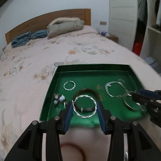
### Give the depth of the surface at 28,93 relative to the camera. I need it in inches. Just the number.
9.3

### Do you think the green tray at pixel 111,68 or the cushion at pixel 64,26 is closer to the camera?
green tray

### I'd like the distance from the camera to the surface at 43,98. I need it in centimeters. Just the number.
22.0

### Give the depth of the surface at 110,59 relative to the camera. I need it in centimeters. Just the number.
37.2

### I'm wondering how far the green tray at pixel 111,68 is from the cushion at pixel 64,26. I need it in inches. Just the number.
36.5

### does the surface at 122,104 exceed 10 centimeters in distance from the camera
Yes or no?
Yes

